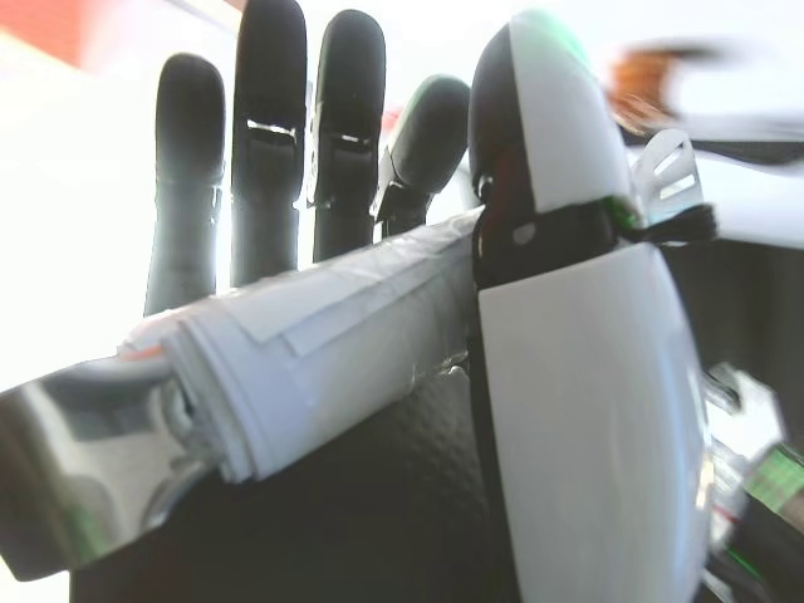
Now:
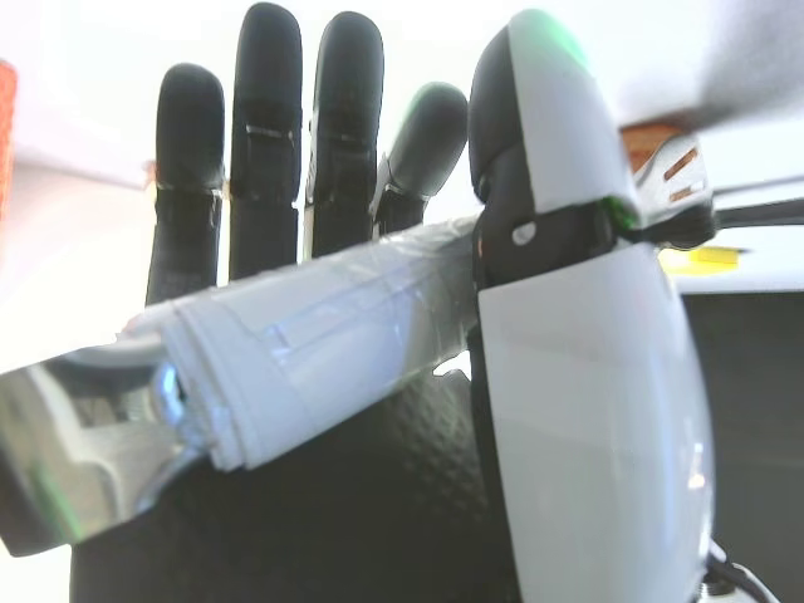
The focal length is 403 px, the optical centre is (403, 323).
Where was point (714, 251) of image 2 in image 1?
hidden
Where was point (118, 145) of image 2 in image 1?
out of view
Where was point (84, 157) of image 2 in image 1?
out of view
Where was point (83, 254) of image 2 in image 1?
[90, 48]
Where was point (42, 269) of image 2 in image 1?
[44, 54]
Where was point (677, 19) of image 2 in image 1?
out of view
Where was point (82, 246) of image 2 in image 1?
[89, 39]
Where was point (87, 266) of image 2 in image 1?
[92, 63]
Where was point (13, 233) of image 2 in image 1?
out of view
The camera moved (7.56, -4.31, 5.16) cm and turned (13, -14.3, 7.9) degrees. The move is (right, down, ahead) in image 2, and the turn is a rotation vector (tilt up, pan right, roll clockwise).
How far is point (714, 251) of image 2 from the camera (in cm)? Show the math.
Same point in image 1: hidden, so can't triangulate
Depth ≈ 34.9 cm
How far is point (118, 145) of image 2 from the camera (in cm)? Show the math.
Same point in image 1: out of view, so can't triangulate
Depth ≈ 22.2 cm
